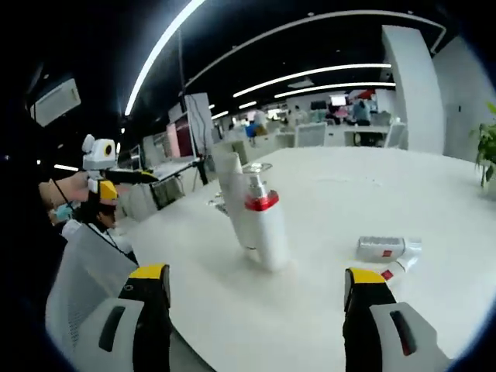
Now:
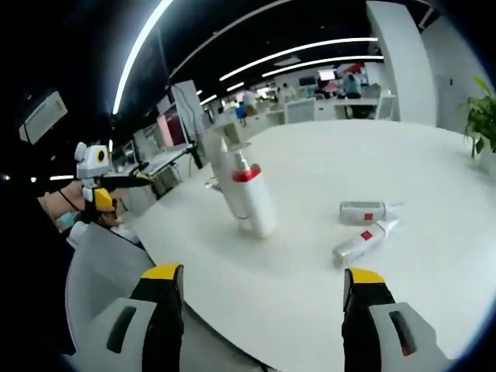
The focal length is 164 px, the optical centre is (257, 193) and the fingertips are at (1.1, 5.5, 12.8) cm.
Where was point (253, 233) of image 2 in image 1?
[262, 266]
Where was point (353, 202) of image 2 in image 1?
[373, 238]
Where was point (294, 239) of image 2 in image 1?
[307, 275]
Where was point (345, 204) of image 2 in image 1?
[364, 240]
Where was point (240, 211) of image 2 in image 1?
[249, 240]
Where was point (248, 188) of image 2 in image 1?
[262, 218]
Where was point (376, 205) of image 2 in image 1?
[395, 242]
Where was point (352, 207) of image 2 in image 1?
[372, 243]
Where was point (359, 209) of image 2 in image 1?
[379, 246]
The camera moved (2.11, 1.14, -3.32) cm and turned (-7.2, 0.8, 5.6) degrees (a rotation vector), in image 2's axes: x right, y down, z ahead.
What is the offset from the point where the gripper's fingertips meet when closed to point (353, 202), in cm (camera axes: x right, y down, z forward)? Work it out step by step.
In image 1: (373, 238)
Lens distortion: too large to triangulate
Estimated depth ≈ 25.7 cm
Right of the camera ≈ 17.0 cm
Down from the camera ≈ 1.6 cm
Offset = (right, down, depth) - fingertips = (17.0, 1.6, 25.7) - (1.1, 5.5, 12.8) = (15.9, -3.9, 12.9) cm
Between the fingers? no
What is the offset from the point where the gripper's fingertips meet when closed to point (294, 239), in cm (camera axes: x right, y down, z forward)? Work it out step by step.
In image 1: (307, 275)
Lens distortion: too large to triangulate
Estimated depth ≈ 26.9 cm
Right of the camera ≈ 6.4 cm
Down from the camera ≈ 7.8 cm
Offset = (right, down, depth) - fingertips = (6.4, 7.8, 26.9) - (1.1, 5.5, 12.8) = (5.3, 2.3, 14.1) cm
Between the fingers? no
